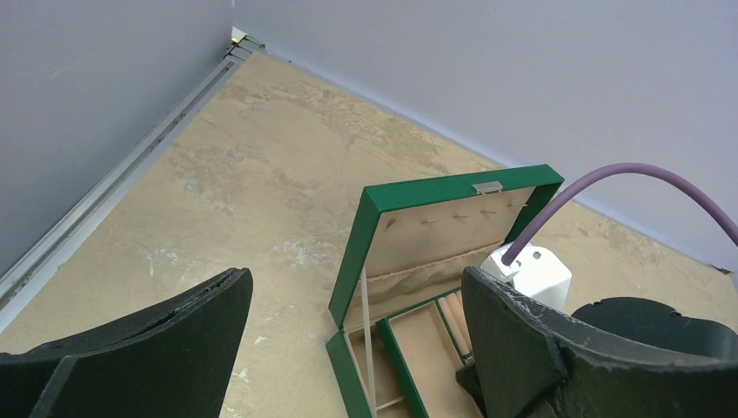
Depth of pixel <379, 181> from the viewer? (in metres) 0.600 metres.
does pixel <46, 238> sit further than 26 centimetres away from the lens Yes.
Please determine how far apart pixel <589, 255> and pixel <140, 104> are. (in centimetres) 77.3 centimetres.
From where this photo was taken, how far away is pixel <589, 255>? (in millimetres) 687 millimetres.
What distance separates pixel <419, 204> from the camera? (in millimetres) 295 millimetres.
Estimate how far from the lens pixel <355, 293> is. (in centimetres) 35.6 centimetres.
